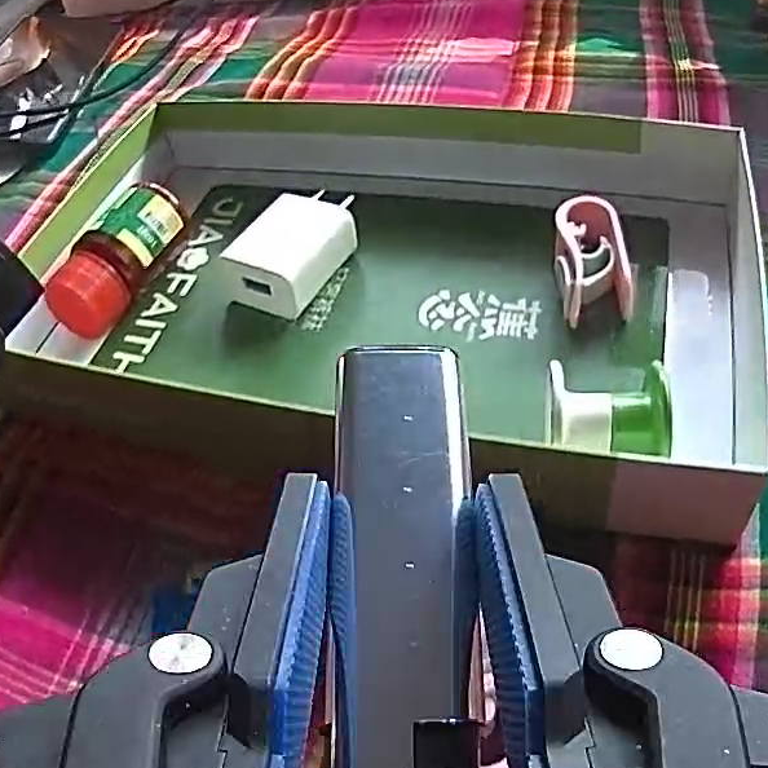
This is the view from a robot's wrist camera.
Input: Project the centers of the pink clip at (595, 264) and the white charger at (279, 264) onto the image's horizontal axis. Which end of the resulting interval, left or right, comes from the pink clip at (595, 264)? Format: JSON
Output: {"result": "right"}
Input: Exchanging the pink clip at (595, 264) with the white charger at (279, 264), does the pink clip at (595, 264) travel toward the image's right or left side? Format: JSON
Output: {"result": "left"}
